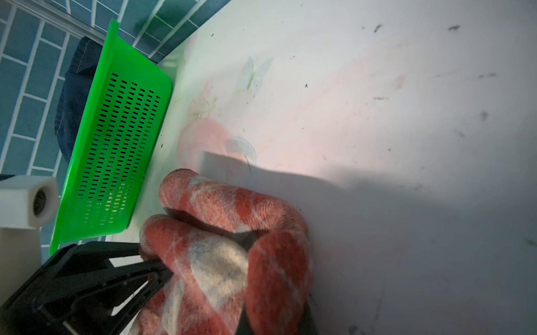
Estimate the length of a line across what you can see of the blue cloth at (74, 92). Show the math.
Actual size ≈ 20.9 cm
Edges: (59, 146), (90, 39)
Apparent size = sqrt((90 - 59)^2 + (146 - 39)^2) = 111 px
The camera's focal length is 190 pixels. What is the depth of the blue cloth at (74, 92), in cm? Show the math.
Distance from the camera = focal length * actual size / apparent size = 190 * 20.9 / 111 = 35.8 cm
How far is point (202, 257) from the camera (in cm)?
10.7
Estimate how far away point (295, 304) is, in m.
0.067
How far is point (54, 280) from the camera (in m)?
0.126
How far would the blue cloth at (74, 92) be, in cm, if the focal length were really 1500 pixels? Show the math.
Distance from the camera = focal length * actual size / apparent size = 1500 * 20.9 / 111 = 282.4 cm
